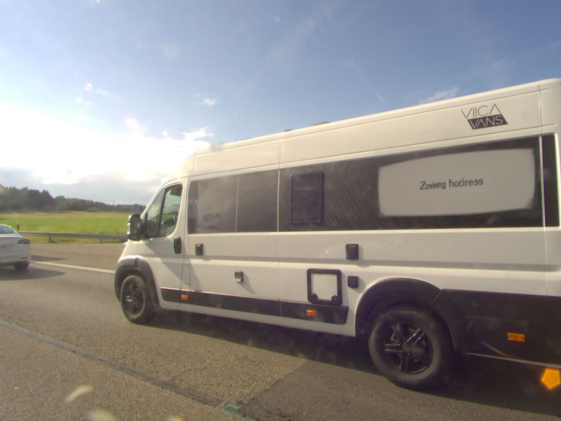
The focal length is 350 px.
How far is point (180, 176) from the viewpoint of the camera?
4.85m

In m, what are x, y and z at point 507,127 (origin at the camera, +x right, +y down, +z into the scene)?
(1.79, -0.63, 2.67)

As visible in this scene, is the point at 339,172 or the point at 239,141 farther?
the point at 239,141

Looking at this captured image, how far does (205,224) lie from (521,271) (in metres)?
3.39

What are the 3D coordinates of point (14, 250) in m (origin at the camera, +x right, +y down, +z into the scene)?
(-7.86, 1.14, 10.83)

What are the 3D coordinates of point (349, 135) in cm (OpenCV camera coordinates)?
(68, -71, 346)

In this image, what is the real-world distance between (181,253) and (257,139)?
1777 mm

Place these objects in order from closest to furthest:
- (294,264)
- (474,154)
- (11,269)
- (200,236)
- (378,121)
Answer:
1. (474,154)
2. (378,121)
3. (294,264)
4. (200,236)
5. (11,269)

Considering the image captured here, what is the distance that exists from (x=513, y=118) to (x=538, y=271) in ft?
3.75

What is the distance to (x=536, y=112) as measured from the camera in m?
2.56

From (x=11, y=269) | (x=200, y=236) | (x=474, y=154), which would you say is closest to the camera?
(x=474, y=154)

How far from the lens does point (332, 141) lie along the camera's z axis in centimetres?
355

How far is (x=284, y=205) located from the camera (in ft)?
12.5

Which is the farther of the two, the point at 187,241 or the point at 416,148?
the point at 187,241

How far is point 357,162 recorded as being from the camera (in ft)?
11.2

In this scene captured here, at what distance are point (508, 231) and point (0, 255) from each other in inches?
498

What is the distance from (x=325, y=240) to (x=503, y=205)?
157 centimetres

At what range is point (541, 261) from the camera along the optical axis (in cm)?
244

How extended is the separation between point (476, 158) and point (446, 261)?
2.73 ft

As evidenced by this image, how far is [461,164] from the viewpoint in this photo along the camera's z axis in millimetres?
2883

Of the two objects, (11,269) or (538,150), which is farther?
(11,269)

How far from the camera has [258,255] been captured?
395cm

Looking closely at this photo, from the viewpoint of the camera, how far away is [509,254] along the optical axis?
2.56m
